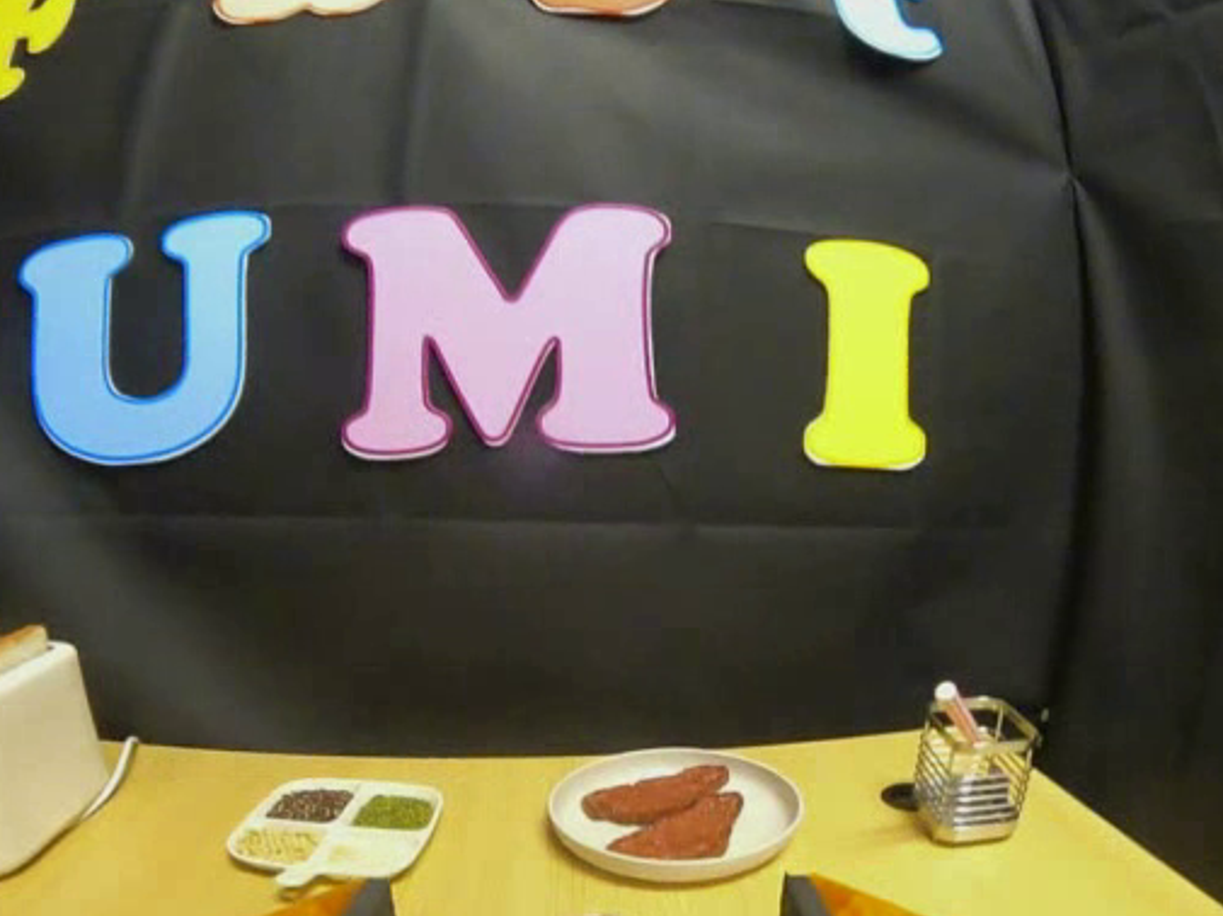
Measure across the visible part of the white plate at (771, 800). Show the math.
True size ≈ 19.6 cm
Edge pixels: (550, 815), (800, 815)
Apparent size = 800 − 550 = 250 px
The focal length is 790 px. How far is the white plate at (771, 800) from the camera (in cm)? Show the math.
Distance = focal length × true size / apparent size = 790 × 19.6 / 250 = 61.9 cm
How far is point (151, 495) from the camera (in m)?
0.745
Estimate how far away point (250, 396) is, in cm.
74.3
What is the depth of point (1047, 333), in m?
0.842
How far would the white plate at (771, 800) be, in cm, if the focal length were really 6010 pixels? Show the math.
Distance = focal length × true size / apparent size = 6010 × 19.6 / 250 = 471.2 cm
